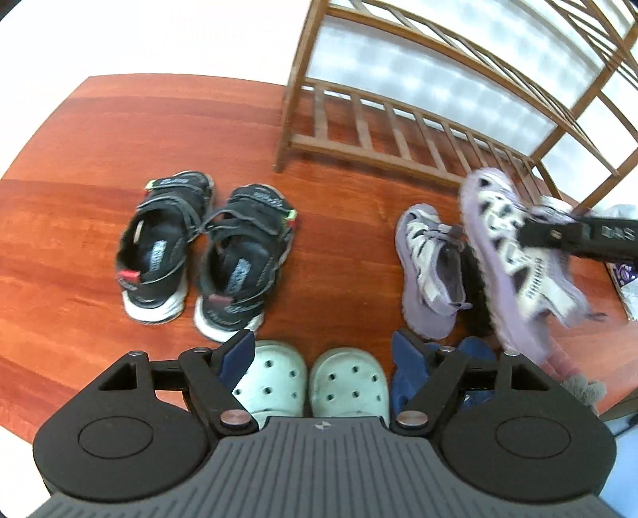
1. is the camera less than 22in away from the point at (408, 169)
Yes.
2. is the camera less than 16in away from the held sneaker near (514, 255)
Yes.
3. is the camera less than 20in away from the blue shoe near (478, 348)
Yes.
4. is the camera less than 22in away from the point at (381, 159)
Yes.
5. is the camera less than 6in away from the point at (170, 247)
No.
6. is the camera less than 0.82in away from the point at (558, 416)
No.
